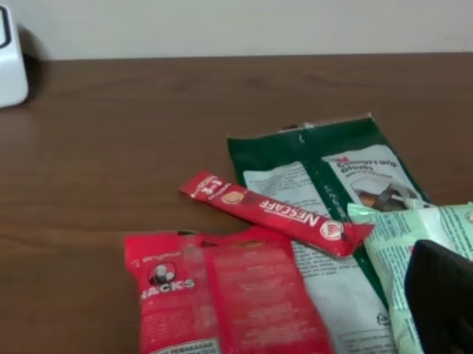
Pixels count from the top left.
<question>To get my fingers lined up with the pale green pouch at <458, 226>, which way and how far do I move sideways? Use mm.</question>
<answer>It's 171mm to the right.</answer>
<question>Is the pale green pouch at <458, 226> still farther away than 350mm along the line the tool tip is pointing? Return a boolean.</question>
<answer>false</answer>
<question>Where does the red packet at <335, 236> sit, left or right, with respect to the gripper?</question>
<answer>My answer: right.</answer>
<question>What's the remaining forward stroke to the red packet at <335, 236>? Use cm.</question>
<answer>Roughly 15.8cm ahead of the tips.</answer>
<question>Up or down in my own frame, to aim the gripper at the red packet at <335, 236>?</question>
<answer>It's down in the gripper's frame.</answer>
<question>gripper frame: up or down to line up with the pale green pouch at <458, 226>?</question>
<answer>It's down.</answer>
